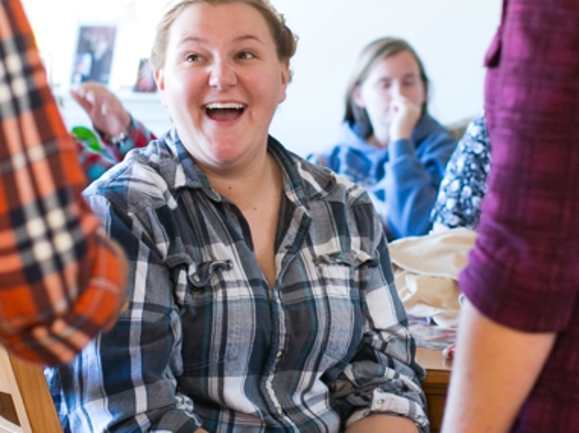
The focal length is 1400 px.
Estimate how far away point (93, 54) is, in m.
4.715
